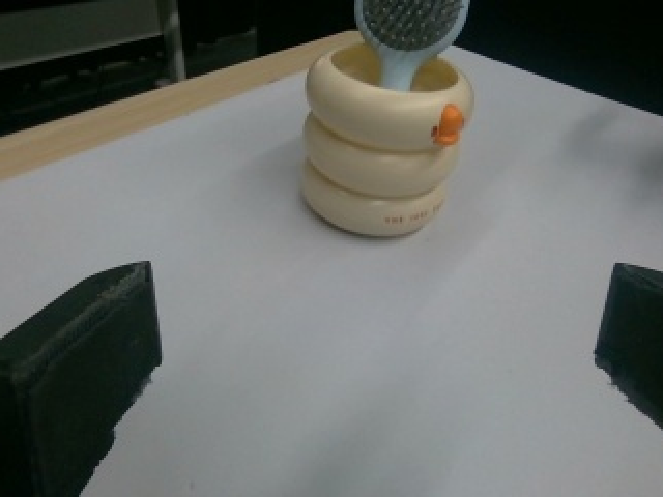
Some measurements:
**Question:** Is the hairbrush seen at x=411, y=27 farther from the camera than pixel x=239, y=357, or is it the other way around?
**Answer:** the hairbrush seen at x=411, y=27

**Question:** I'm trying to figure out how much farther back pixel x=257, y=170 is than pixel x=257, y=288. Any idea? Round it.
**Answer:** roughly 9 cm

**Question:** Give me the range from the camera to pixel x=280, y=237. Round it.
**Answer:** roughly 30 cm

**Question:** Kindly provide the distance between the hairbrush seen at x=411, y=27 and pixel x=257, y=288. Round it.
**Answer:** roughly 18 cm

**Question:** Looking at this photo, what's the depth of pixel x=336, y=286? Round it.
**Answer:** roughly 27 cm

**Question:** Depth estimate for pixel x=40, y=119, please. Round it.
**Answer:** roughly 158 cm

